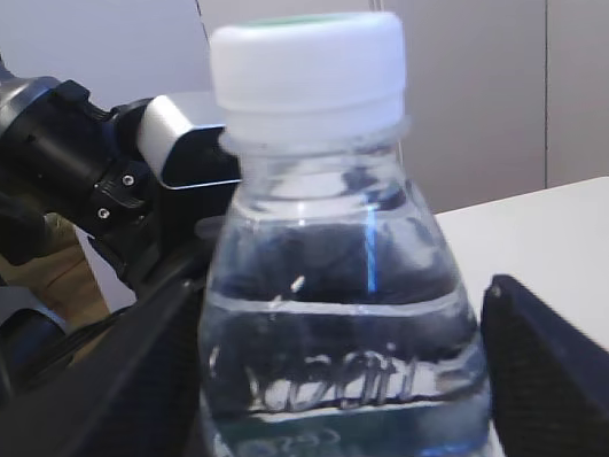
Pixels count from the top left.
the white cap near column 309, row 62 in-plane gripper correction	0cm left, 5cm up
